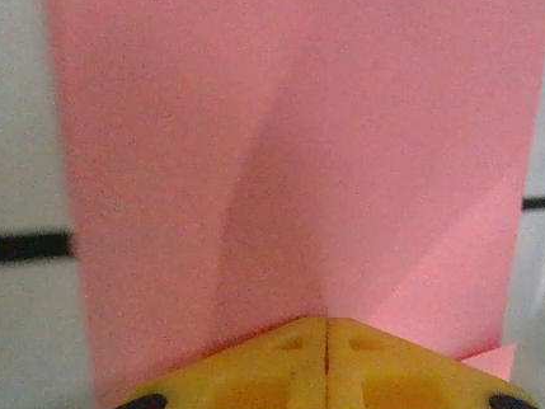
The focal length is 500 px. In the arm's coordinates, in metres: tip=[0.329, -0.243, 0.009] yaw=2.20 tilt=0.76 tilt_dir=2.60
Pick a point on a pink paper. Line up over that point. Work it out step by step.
Pink paper: at (300, 37)
Where the gripper would land: (319, 338)
Gap right in the picture ≈ -0.004 m
Gap up in the picture ≈ 0.055 m
Picture right, in the arm's axes = (cos(yaw), sin(yaw)) = (cos(2.20), sin(2.20)) = (-0.589, 0.808)
Picture up, in the arm's axes = (-sin(yaw), cos(yaw)) = (-0.808, -0.589)
Move = gap right × picture right + gap up × picture up = -0.004 × (-0.589, 0.808) + 0.055 × (-0.808, -0.589) = (-0.042, -0.036) m
Target = tip + move = (0.329, -0.243) + (-0.042, -0.036) = (0.287, -0.279) m
Distance to move = √((-0.042)² + (-0.036)²) = 0.055 m
Lined up already (within 0.02 m)? 0.055 ≥ 0.02, so no
